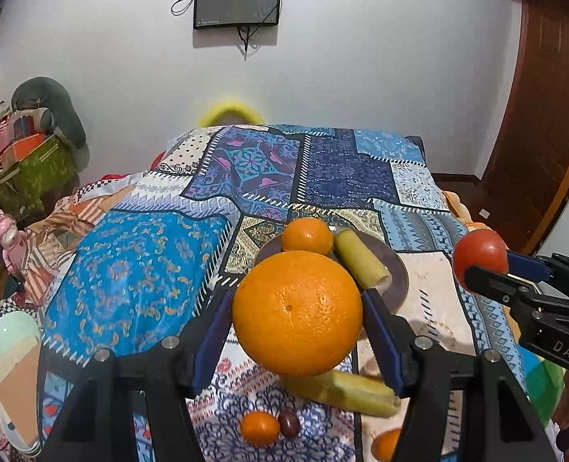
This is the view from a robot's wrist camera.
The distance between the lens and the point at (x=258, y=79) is 1096 mm.
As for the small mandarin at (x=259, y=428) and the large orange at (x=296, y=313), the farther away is the small mandarin.
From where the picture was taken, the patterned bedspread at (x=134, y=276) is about 249 mm away.
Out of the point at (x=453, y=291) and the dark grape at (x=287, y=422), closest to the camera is the dark grape at (x=287, y=422).
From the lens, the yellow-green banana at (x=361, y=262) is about 289 mm away.
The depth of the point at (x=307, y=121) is 1298 mm.
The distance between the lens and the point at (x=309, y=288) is 102 mm.
